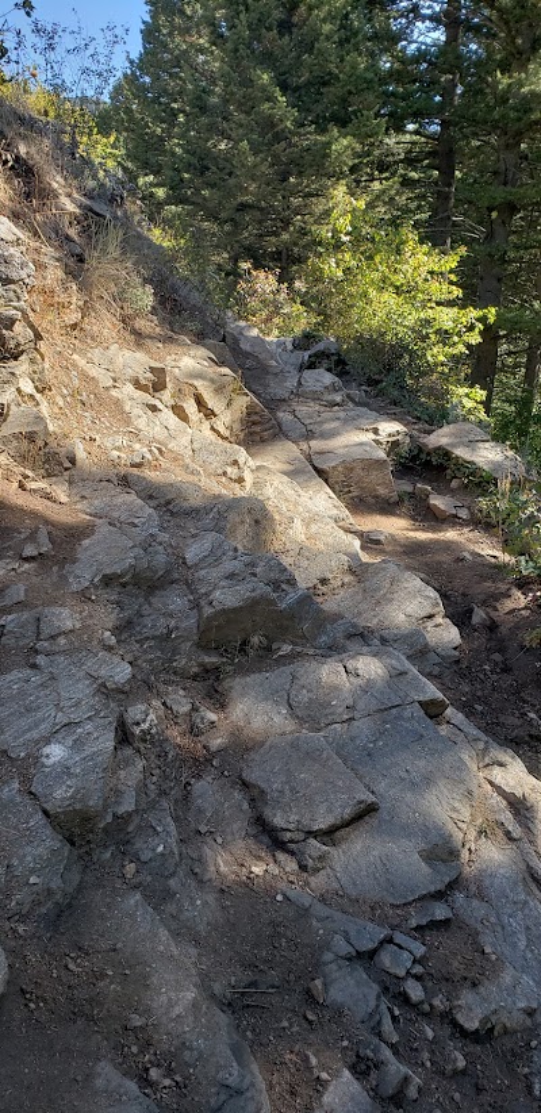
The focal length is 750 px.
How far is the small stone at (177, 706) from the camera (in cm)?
359.4
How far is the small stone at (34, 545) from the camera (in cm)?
392.6
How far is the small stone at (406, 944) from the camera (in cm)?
286.1
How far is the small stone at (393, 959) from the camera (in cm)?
279.3
